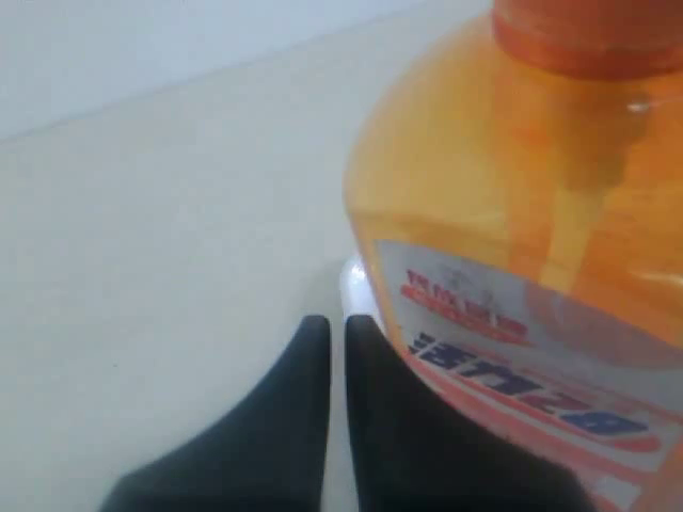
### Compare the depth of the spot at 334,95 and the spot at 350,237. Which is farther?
the spot at 334,95

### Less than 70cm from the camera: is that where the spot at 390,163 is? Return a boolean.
true

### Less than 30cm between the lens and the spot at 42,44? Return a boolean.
false

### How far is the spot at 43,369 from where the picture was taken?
33.3cm

